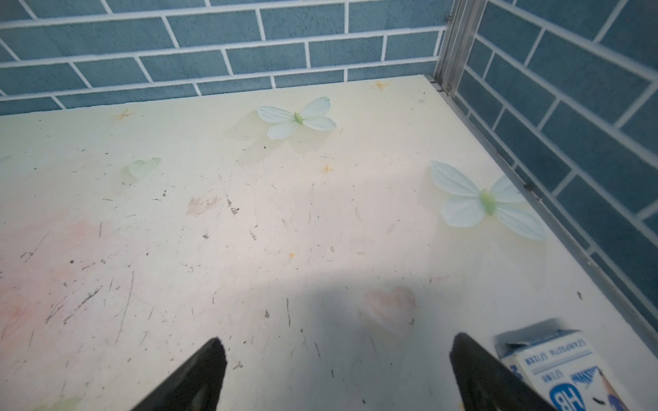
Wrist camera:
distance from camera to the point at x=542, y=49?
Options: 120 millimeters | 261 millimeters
261 millimeters
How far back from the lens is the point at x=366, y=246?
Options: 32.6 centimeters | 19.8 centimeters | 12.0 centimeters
19.8 centimeters
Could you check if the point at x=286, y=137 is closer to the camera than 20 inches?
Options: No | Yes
Yes
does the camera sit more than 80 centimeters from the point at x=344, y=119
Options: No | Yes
No
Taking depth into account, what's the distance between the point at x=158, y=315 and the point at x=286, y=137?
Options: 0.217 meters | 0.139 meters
0.217 meters
